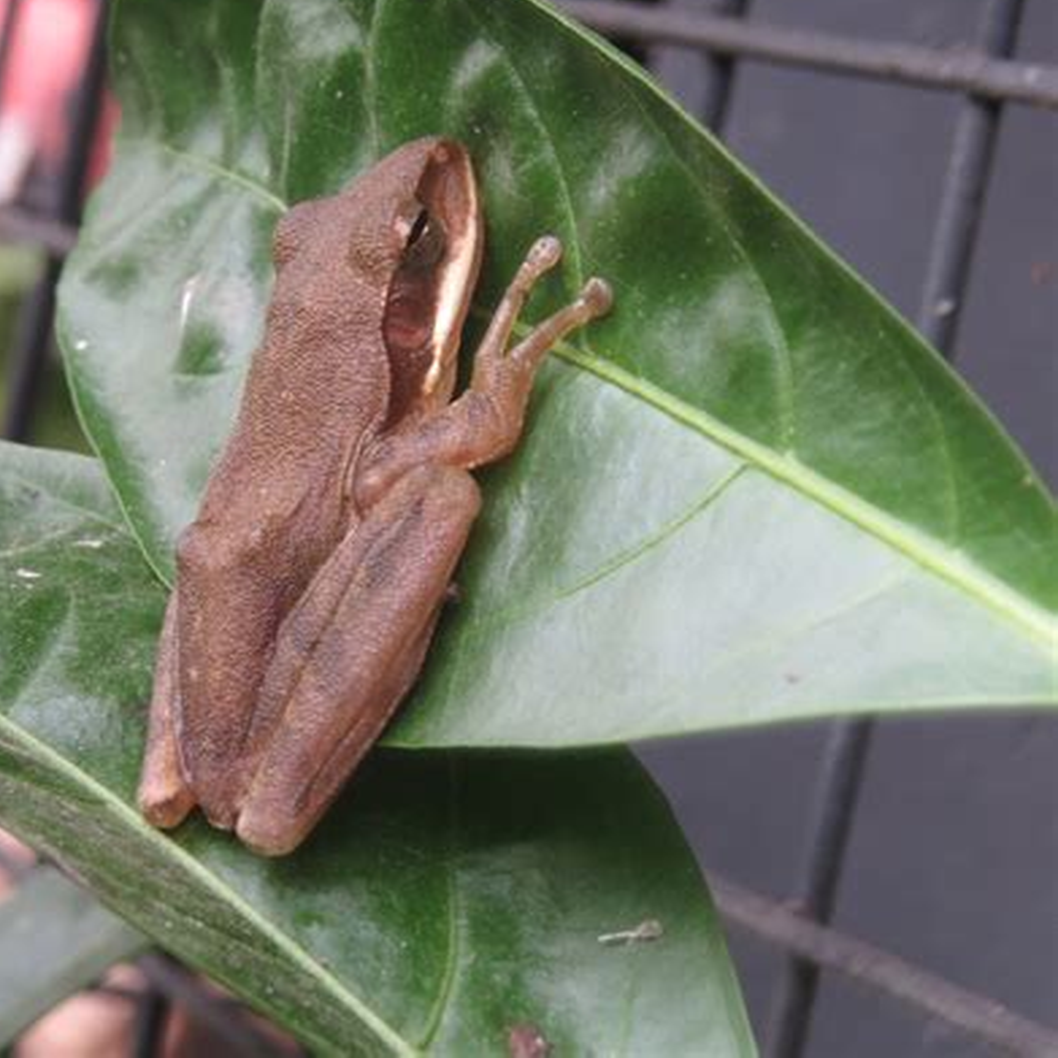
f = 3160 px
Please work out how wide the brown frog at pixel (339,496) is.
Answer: approximately 1.9 centimetres
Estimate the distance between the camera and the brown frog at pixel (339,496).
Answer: approximately 24.7 centimetres
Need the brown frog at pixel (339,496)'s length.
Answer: approximately 5.4 centimetres
